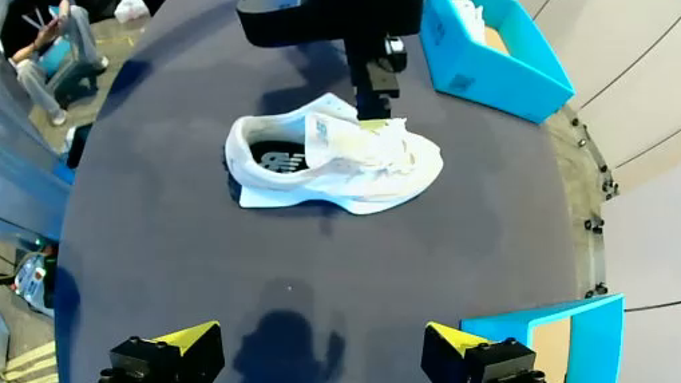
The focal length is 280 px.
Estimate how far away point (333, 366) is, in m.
0.329
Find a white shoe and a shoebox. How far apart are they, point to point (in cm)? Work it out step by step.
White shoe: at (315, 153), depth: about 30.1 cm
Shoebox: at (514, 75), depth: about 37.4 cm
Offset across the image: about 40.6 cm
Depth offset = 37.4 - 30.1 = 7.3 cm
Distance = sqrt(offset across the image^2 + depth offset^2) = sqrt(40.6^2 + 7.3^2) = 41.3 cm
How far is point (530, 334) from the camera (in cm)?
22.4
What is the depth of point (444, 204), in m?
0.404
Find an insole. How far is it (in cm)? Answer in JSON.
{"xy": [282, 157], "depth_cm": 34.6}
